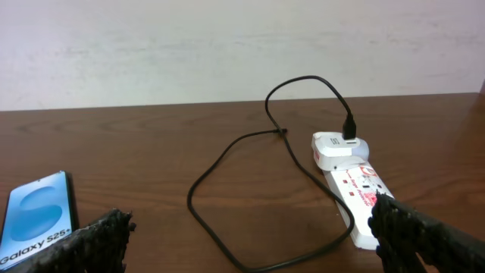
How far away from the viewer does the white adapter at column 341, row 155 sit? 32.4 centimetres
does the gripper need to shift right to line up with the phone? Nope
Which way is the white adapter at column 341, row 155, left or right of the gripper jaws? Right
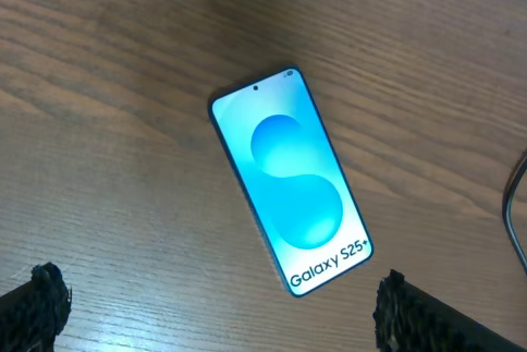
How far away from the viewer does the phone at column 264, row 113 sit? 25.3 centimetres
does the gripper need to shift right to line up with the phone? Yep
